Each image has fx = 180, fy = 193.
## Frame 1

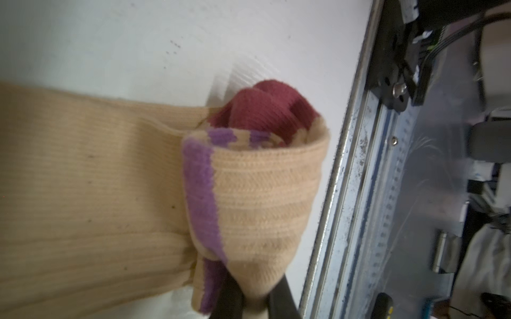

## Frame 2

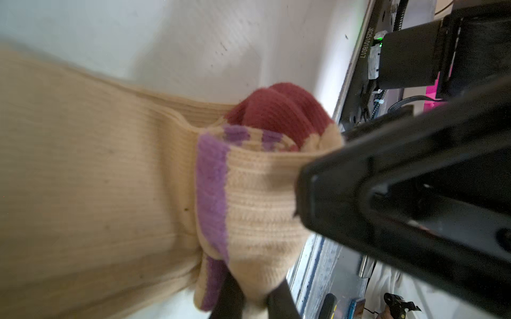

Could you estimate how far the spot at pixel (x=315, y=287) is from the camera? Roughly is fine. 9 inches
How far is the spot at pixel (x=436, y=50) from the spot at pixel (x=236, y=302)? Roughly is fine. 11 inches
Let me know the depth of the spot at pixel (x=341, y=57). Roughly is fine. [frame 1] 6 inches
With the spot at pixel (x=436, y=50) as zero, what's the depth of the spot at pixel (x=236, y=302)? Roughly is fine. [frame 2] -5 inches
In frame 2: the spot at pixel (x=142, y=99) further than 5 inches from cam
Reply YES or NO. NO
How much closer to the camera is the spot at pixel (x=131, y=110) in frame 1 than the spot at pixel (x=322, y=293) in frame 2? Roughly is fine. 7 inches
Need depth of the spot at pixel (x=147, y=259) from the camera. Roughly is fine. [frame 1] 3 inches
